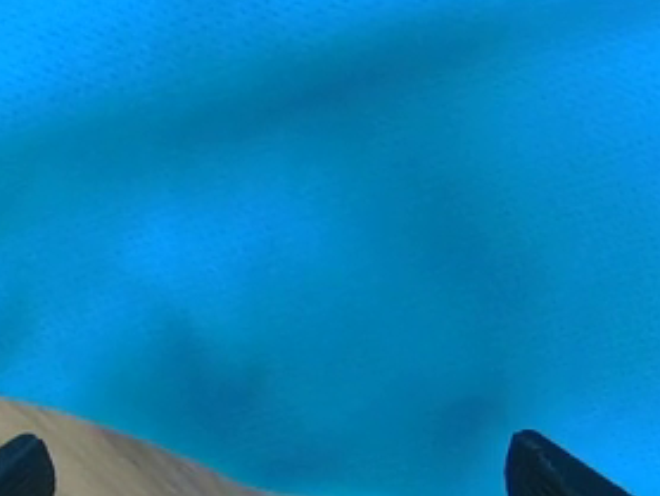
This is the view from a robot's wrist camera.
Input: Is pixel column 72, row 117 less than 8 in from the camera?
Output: Yes.
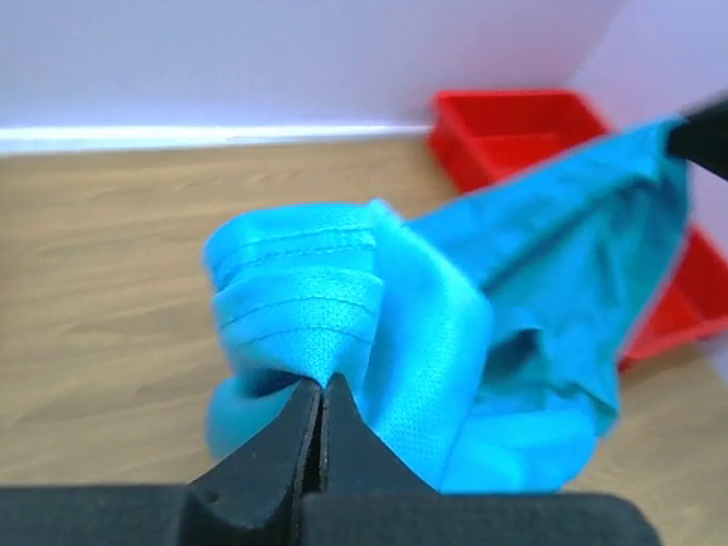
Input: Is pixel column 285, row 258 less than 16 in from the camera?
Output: Yes.
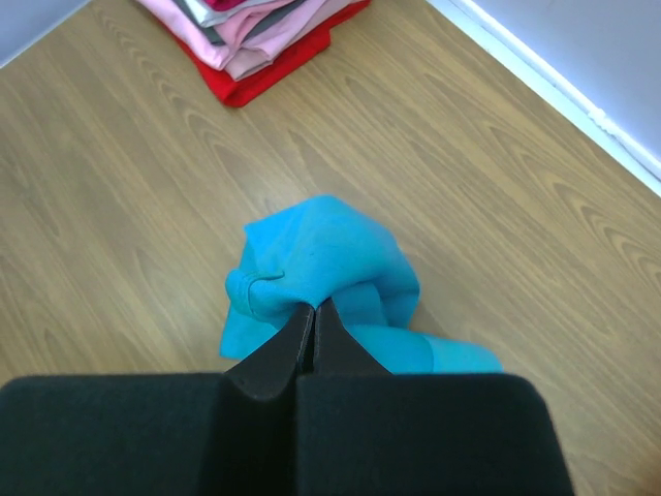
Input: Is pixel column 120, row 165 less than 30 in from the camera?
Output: Yes.
